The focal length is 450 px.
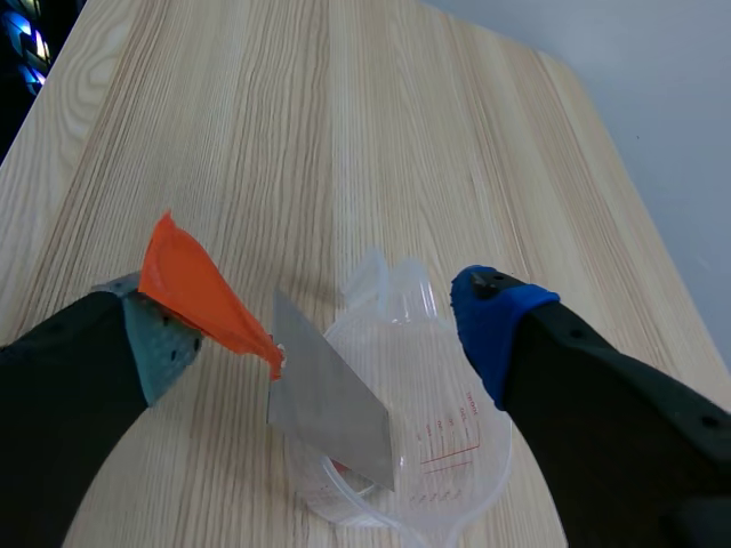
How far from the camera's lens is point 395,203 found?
0.366 metres

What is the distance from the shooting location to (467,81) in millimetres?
521

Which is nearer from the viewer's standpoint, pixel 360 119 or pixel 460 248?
pixel 460 248

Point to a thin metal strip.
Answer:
[332,400]

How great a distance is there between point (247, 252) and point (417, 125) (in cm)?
23.3

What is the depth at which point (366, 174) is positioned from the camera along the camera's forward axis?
0.371m

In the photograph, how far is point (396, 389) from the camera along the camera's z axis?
0.276 m

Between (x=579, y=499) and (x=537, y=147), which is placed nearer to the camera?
(x=579, y=499)

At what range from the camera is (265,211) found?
0.311 meters

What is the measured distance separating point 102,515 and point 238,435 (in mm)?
65

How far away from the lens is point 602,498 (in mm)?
79

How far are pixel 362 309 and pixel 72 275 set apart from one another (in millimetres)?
168

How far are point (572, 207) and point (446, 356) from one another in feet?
1.063

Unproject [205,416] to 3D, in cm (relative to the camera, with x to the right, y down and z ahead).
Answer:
(-8.6, 7.4, 22.9)

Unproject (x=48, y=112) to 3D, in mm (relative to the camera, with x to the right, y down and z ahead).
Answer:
(-210, -103, 285)

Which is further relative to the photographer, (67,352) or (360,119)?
(360,119)

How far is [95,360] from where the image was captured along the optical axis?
8.7 cm

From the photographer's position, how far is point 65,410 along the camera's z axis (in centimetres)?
8.1
